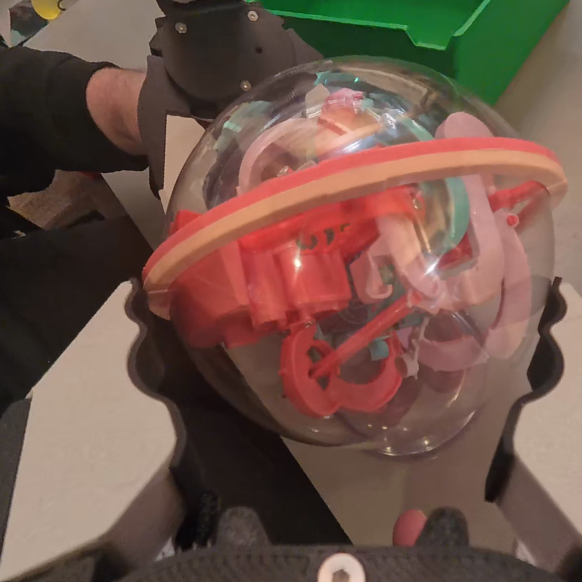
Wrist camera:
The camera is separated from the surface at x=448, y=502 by 202 millimetres.
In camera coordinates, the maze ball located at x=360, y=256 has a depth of 111 millimetres.
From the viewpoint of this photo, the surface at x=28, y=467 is 72 millimetres away.
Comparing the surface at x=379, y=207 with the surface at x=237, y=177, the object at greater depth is the surface at x=237, y=177.
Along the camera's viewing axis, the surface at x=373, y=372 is 120 millimetres out.
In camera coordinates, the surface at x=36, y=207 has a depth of 1932 millimetres.
